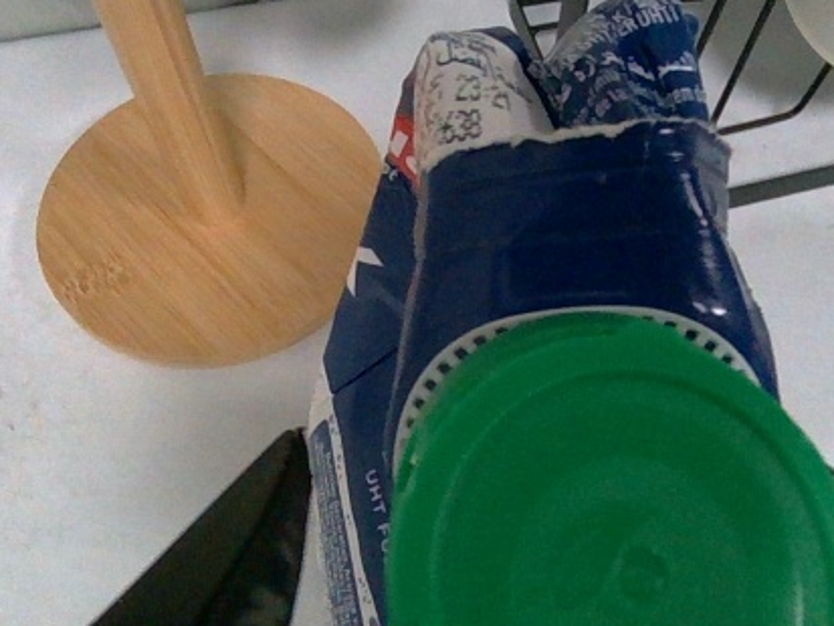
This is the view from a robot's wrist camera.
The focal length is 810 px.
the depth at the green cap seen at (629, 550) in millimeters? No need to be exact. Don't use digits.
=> fifty-five millimetres
